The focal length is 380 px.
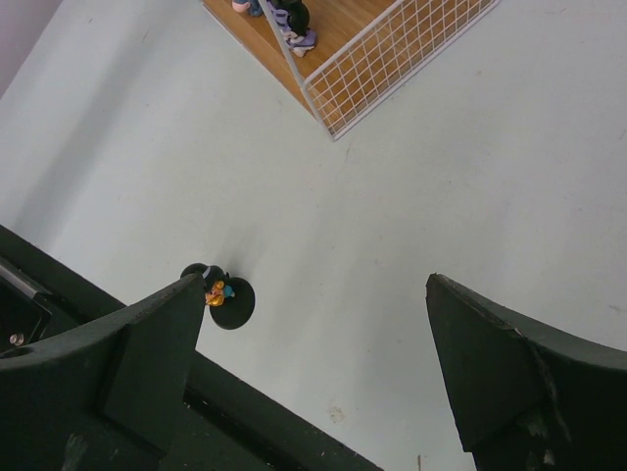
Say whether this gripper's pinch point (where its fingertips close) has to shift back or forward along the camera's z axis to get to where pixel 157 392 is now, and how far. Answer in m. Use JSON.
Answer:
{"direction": "back", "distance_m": 0.045}

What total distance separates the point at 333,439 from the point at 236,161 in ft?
0.89

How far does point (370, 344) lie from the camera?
11.50 inches

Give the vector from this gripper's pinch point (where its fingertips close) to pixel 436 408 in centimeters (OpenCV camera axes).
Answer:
(8.3, 10.1, 11.4)

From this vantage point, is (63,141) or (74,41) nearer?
(63,141)

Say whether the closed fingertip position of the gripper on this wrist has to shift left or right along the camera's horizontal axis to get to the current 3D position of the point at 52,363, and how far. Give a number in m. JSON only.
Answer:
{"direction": "left", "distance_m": 0.045}

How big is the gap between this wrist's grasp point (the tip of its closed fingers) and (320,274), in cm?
17.5

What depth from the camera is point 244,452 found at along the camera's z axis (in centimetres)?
29.8

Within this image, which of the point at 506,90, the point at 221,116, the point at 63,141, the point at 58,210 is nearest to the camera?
the point at 506,90

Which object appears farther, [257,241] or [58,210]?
[58,210]

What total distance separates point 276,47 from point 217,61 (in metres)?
0.09

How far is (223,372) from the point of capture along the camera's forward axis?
334mm

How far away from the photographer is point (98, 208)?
1.462ft

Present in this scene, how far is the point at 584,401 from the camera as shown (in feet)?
0.20

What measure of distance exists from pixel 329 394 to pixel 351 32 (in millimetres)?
333

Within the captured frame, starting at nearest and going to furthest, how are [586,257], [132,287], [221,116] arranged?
[586,257] → [132,287] → [221,116]

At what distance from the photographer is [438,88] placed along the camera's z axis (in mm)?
337

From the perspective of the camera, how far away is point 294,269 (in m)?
0.33

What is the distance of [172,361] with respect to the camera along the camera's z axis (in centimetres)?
11.6

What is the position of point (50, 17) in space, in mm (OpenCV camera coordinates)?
(-454, -374, 643)

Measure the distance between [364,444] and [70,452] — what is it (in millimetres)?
242

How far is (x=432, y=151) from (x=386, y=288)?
122mm

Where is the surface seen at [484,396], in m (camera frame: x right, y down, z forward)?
(0.043, 0.041, 0.097)

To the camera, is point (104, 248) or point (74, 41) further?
point (74, 41)

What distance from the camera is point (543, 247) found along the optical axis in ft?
0.89

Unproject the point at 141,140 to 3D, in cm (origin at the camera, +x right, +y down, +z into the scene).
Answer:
(-21.0, -11.6, 45.3)

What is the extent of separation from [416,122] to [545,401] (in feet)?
0.98
